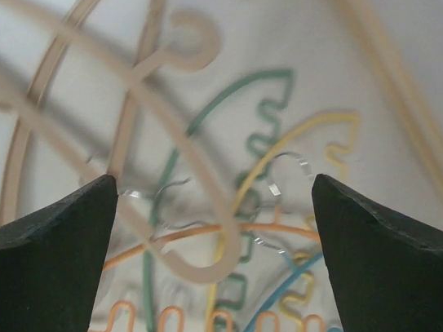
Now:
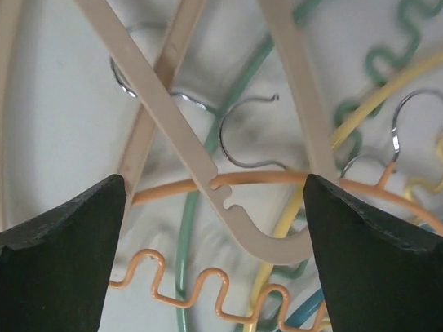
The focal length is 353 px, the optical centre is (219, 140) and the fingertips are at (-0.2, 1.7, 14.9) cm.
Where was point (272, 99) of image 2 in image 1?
[185, 181]
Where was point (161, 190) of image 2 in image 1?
[124, 254]
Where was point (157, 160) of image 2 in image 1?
[119, 238]
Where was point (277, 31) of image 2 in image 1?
[179, 142]
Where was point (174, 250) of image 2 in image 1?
[141, 302]
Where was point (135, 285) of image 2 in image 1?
[115, 331]
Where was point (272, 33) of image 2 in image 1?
[177, 144]
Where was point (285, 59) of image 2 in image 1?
[187, 156]
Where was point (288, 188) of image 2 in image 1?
[212, 236]
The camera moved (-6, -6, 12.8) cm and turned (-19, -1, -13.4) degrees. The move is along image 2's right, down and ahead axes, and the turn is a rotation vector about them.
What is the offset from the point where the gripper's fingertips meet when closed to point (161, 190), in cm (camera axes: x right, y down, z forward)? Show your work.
Same point in image 1: (124, 254)
Lens distortion: small
Corrected for the turn = (124, 254) rotated by (19, 1, 13.4) degrees = (125, 111)
Disparity in y = 111 - 190 = -79 px
Pixels from centre = 111 - 140 = -29 px
Depth = (focal length * move down - pixels from centre * move ahead) / disparity = (353 * (-6) - (-29) * 12.8) / (-79) = (-2118 - (-371.2)) / (-79) = -1746.8 / (-79) = 22.1 cm
Right of the camera = (x - centre x) * depth / focal length = (161 - 219) * 22.1 / 353 = -3.6 cm
Down from the camera = (y - centre y) * depth / focal length = (190 - 140) * 22.1 / 353 = 3.1 cm
From the fingertips = (right, down, depth) - fingertips = (-3.6, 3.1, 22.1) - (-0.2, 1.7, 14.9) = (-3.4, 1.4, 7.2) cm
Between the fingers? no
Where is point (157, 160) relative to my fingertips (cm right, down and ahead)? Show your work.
Same point in image 1: (119, 238)
Lens distortion: small
Corrected for the turn = (119, 238) rotated by (19, 1, 13.4) degrees = (122, 95)
Disparity in y = 95 - 160 = -65 px
Pixels from centre = 95 - 140 = -45 px
Depth = (focal length * move down - pixels from centre * move ahead) / disparity = (353 * (-6) - (-45) * 12.8) / (-65) = (-2118 - (-576)) / (-65) = -1542 / (-65) = 23.7 cm
Right of the camera = (x - centre x) * depth / focal length = (157 - 219) * 23.7 / 353 = -4.2 cm
Down from the camera = (y - centre y) * depth / focal length = (160 - 140) * 23.7 / 353 = 1.3 cm
From the fingertips = (right, down, depth) - fingertips = (-4.2, 1.3, 23.7) - (-0.2, 1.7, 14.9) = (-4.0, -0.4, 8.8) cm
Between the fingers? no
